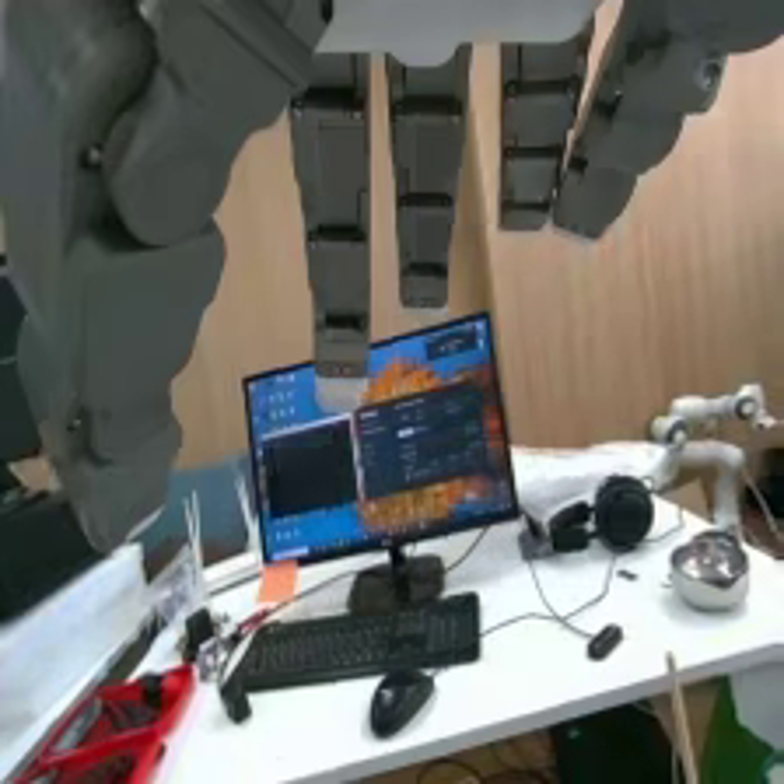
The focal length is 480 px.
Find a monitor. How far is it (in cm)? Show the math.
Pixel: (421, 453)
Opposite edges: (254, 460), (503, 423)
Size in the image = √((503 - 254)² + (460 - 423)²) = 252 px
True size ≈ 53.2 cm
Depth = focal length · true size / size in the image = 480 · 53.2 / 252 = 101.3 cm
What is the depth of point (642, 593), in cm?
79.6
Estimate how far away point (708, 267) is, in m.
2.641
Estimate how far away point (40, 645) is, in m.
0.928
